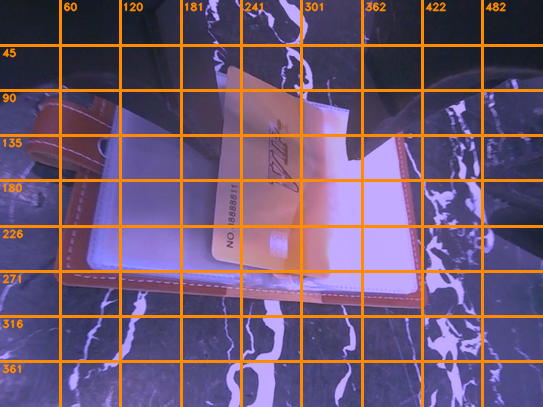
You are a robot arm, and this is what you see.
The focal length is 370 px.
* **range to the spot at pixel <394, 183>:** 18.8cm
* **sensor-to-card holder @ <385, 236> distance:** 17.2cm
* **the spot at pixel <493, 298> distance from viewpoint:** 20.7cm
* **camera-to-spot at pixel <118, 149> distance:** 13.4cm
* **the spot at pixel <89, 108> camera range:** 14.6cm
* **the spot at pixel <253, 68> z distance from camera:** 19.2cm
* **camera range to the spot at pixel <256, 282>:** 14.1cm
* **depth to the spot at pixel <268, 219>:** 14.5cm
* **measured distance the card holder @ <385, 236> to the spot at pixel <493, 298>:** 9.1cm
